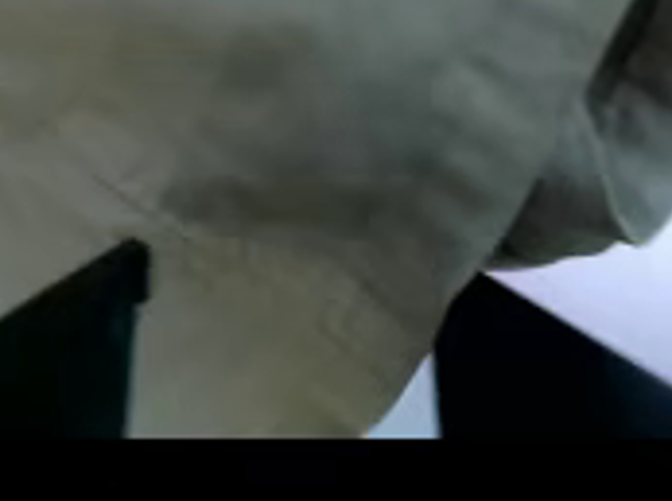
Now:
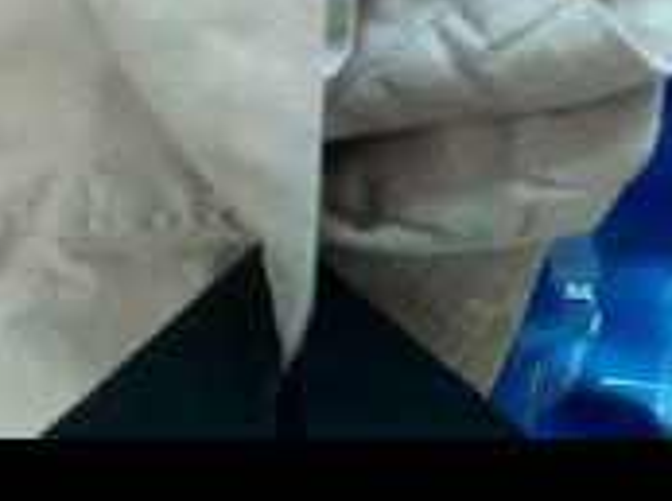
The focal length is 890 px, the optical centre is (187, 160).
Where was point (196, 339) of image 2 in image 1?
on the gripper
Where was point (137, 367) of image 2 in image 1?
on the gripper
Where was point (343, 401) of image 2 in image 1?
on the gripper
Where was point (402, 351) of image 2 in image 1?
on the gripper
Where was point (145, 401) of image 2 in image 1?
on the gripper
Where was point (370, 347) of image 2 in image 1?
on the gripper
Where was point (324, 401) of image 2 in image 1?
on the gripper
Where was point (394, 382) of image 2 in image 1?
on the gripper
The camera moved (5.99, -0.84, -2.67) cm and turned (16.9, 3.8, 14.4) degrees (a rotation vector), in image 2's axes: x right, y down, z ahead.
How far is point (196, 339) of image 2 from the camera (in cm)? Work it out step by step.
Match in image 1: it moves with the camera, so can't triangulate
Estimated depth ≈ 11.9 cm
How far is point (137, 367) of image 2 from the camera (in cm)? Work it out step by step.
Match in image 1: it moves with the camera, so can't triangulate
Estimated depth ≈ 11.2 cm
